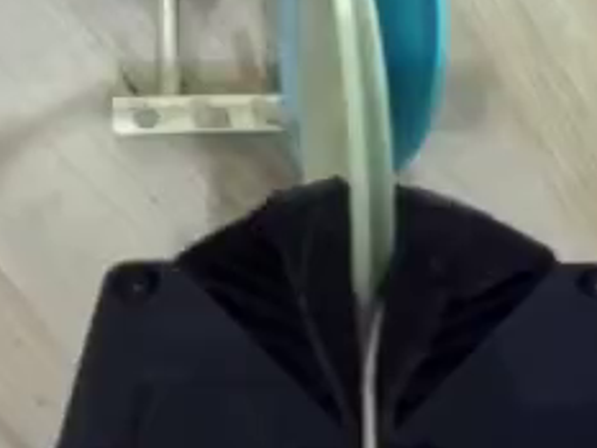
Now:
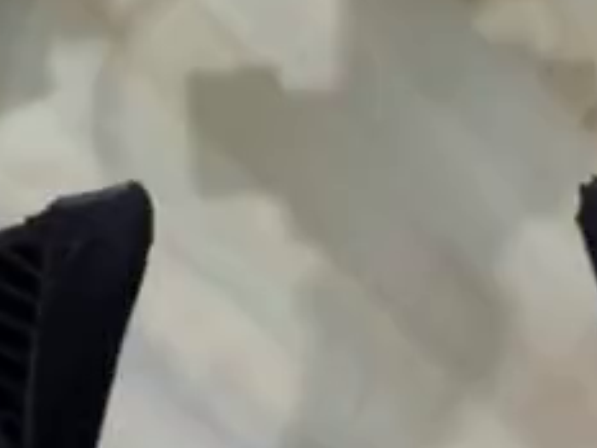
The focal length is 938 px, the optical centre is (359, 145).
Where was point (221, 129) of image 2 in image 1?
[3, 394]
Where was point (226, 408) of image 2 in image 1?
out of view
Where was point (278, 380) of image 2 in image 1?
out of view
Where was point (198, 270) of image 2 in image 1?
out of view
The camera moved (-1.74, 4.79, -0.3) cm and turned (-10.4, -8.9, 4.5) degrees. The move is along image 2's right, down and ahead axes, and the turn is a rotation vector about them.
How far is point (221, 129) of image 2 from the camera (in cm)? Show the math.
Same point in image 1: (3, 394)
Lens distortion: small
Without the rotation = (3, 394) rotated by (10.4, 8.9, -4.5) degrees = (183, 231)
Parallax in y = 231 - 129 = 102 px
Pixels from centre = 231 - 145 = 86 px
Depth = (focal length * move down - pixels from centre * move ahead) / parallax = (938 * 4.79 - 86 * (-0.3)) / 102 = (4493.02 - (-25.8)) / 102 = 4518.82 / 102 = 44.3 cm
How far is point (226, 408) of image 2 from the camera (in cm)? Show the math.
Same point in image 1: out of view, so can't triangulate
Depth by eye ~ 47.5 cm
